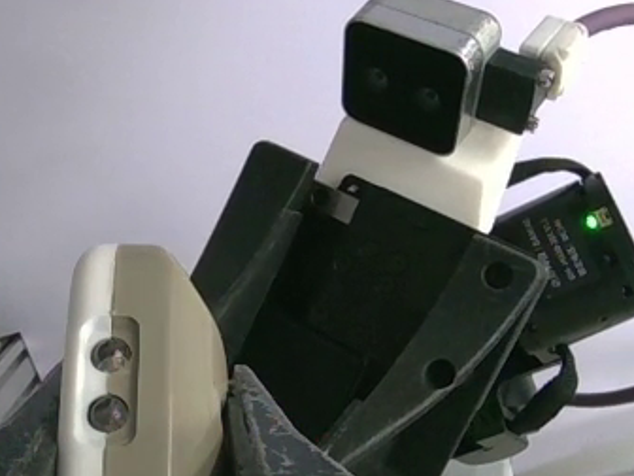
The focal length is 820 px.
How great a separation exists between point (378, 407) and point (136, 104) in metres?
0.54

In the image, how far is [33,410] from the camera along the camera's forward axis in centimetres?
11.0

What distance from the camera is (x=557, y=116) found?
2.476ft

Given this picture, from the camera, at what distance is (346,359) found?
0.850 ft

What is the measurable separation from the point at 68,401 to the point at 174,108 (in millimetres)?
631

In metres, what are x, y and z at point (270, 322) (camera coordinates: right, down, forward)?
(-0.016, 0.028, 0.267)

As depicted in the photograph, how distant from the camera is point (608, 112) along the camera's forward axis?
76.0 cm

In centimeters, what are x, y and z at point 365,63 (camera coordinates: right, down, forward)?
(1.4, -5.3, 25.7)

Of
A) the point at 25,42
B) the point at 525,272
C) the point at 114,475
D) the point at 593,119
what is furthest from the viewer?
the point at 593,119

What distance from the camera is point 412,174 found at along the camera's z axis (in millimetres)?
266

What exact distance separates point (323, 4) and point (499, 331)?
0.52 meters

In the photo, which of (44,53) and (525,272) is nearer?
(525,272)

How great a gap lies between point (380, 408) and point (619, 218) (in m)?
0.14

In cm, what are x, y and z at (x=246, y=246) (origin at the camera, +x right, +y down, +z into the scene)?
(-2.2, 0.3, 24.9)

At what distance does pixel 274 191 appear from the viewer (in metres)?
0.26

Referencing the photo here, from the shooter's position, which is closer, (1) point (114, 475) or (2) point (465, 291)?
(1) point (114, 475)

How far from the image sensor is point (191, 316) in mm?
113

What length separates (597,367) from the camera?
2.806ft

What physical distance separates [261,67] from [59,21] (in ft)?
0.58

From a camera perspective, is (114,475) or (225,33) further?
(225,33)

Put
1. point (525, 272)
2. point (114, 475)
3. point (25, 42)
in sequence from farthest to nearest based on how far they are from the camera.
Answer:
point (25, 42) → point (525, 272) → point (114, 475)

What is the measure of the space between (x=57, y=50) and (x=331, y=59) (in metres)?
0.24

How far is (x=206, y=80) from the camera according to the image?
2.315 ft
